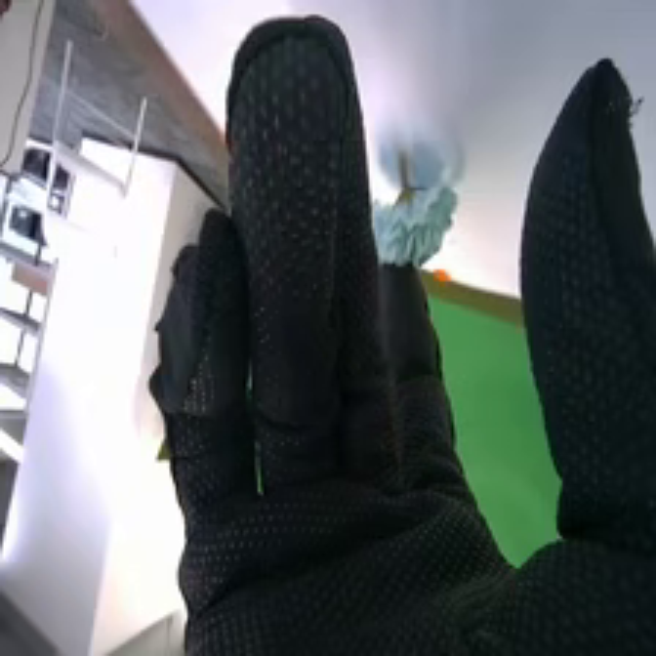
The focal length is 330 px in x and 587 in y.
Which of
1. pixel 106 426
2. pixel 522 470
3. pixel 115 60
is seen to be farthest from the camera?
pixel 106 426

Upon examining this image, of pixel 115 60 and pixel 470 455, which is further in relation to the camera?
pixel 115 60

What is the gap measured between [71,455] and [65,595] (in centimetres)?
61.5

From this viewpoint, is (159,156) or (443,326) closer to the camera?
(443,326)

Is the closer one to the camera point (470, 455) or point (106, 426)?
point (470, 455)

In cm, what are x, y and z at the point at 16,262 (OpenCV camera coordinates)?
(-357.1, -40.6, 372.2)

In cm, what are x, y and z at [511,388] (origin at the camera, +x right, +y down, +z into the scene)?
(56.7, 11.0, 103.8)

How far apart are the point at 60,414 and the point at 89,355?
1.224ft

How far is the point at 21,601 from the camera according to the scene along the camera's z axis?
2668 mm

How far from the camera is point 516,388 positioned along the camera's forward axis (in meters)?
1.034

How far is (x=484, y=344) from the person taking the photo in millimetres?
1067

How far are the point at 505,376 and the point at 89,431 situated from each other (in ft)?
10.088

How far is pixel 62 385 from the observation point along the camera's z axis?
9.196 ft

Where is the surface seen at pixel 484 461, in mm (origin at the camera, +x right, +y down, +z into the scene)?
(484, 241, 1040)

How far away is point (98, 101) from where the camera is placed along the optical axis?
238.7 cm

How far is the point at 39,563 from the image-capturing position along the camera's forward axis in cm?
267.8

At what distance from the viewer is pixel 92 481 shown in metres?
2.664

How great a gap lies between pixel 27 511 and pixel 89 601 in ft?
2.465

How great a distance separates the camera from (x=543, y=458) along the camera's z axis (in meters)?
0.999

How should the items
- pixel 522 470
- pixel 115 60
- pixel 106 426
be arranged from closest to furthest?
pixel 522 470
pixel 115 60
pixel 106 426

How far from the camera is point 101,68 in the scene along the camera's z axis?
2097 mm

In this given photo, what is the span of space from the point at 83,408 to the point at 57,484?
1.331 ft

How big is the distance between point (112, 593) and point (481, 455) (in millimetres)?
2957
